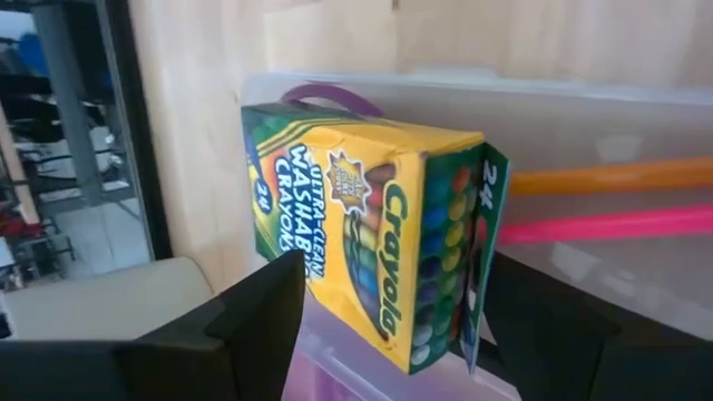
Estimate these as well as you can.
Input: Before approaching the pink pencil at (602, 226), how far must I move horizontally and vertically to be lined up? Answer in a sentence.
Output: The sideways and vertical offset from the gripper's axis to the pink pencil at (602, 226) is 6.7 cm to the right and 1.0 cm up.
Input: What forward advance puts the fingertips level with the purple scissors handle at (337, 97)? Answer in a sentence.
Output: Only counting the approach direction, the purple scissors handle at (337, 97) is forward of the fingertip plane by 8.2 cm.
Input: How far should the end effector advance along its axis to be level with the pink pencil at (602, 226)? Answer in a sentence.
Output: Depth-wise, along the approach, the pink pencil at (602, 226) lies in front of the fingers by 0.8 cm.
Input: I need to center on the orange pencil at (624, 175). Shift left or right? Answer in a sentence.
Output: The orange pencil at (624, 175) lies to the gripper's right.
